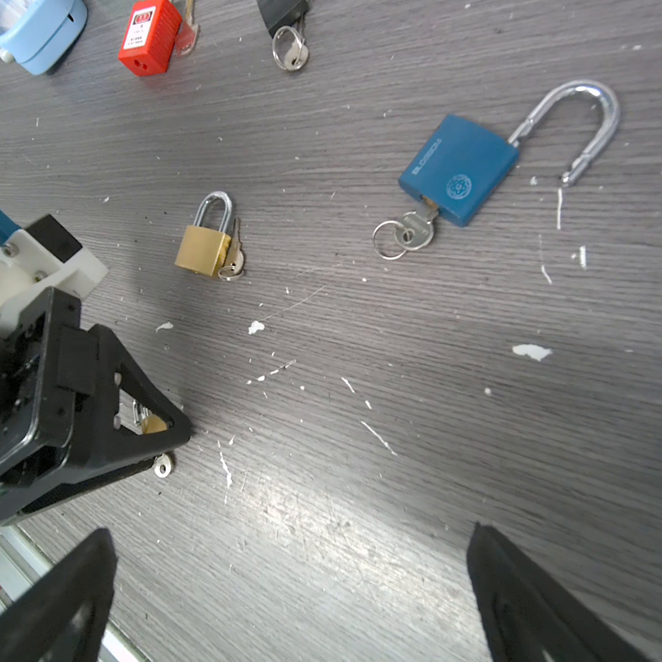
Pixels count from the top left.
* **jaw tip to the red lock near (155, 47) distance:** 0.339 m
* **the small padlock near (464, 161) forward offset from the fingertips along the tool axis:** 0.114 m
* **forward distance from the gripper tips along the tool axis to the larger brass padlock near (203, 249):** 0.171 m
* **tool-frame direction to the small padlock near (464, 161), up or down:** up
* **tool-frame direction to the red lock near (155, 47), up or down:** up
